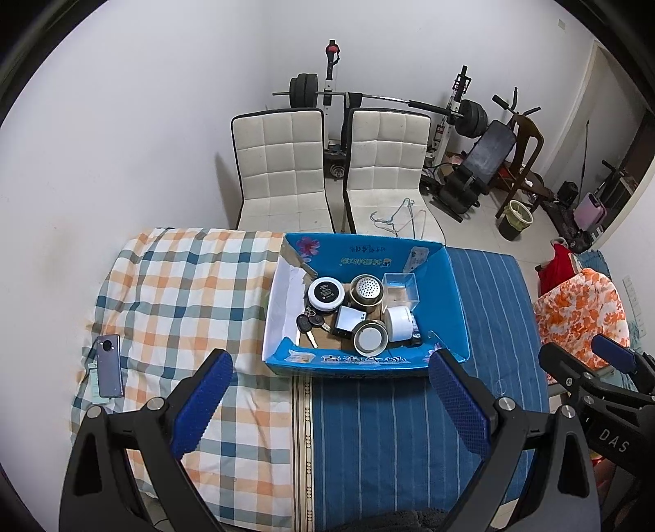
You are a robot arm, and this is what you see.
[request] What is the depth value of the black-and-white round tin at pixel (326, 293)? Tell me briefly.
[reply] 50.7 centimetres, roughly.
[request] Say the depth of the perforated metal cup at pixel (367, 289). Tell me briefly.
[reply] Estimated at 48.6 centimetres.
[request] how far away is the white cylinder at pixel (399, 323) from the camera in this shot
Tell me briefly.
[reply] Maybe 43.8 centimetres.
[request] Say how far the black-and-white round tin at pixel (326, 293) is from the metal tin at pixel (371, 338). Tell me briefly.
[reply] Somewhere around 13.0 centimetres.
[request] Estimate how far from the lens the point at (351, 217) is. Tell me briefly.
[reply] Approximately 108.3 centimetres.
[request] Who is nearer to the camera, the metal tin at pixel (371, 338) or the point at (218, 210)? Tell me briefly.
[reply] Closer: the metal tin at pixel (371, 338)
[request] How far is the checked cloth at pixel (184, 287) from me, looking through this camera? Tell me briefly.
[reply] The camera is 52.5 centimetres from the checked cloth at pixel (184, 287).
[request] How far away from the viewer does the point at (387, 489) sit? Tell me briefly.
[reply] Looks like 33.0 centimetres.
